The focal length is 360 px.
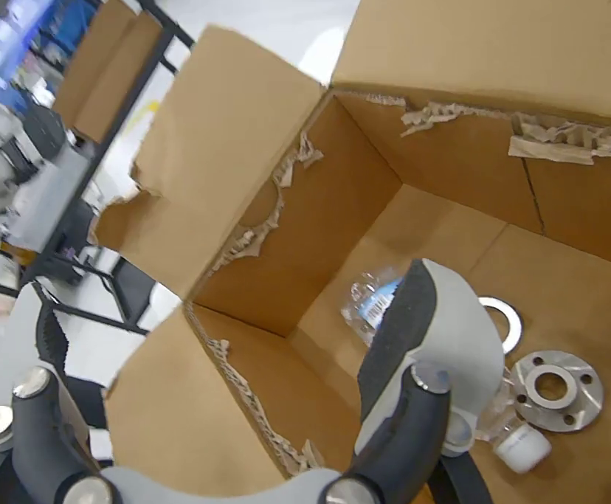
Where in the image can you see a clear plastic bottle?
[372, 299]

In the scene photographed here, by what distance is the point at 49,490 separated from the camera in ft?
0.177

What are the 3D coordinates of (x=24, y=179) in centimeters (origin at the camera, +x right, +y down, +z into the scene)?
(-27.2, -6.8, 30.1)

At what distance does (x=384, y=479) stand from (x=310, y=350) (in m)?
0.356

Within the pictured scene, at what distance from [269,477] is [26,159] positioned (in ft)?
1.113

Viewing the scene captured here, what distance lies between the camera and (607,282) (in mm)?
294

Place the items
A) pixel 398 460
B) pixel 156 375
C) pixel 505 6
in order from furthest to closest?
pixel 156 375 → pixel 505 6 → pixel 398 460

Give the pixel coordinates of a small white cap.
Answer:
(521, 449)

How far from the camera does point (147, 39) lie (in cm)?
75.3

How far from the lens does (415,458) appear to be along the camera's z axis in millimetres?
68

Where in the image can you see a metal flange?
[560,389]

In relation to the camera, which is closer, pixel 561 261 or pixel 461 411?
pixel 461 411

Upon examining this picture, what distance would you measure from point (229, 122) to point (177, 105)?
0.056 m

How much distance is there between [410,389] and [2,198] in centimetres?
39.3

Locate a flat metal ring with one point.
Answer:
(503, 317)

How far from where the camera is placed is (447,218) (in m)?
0.381

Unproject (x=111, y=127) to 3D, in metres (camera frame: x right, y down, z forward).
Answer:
(-0.447, -0.282, 0.754)

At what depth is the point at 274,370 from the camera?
0.325 meters

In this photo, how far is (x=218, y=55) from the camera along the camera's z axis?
1.036 feet

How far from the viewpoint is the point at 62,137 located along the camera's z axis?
0.975ft

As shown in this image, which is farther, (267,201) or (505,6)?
(267,201)
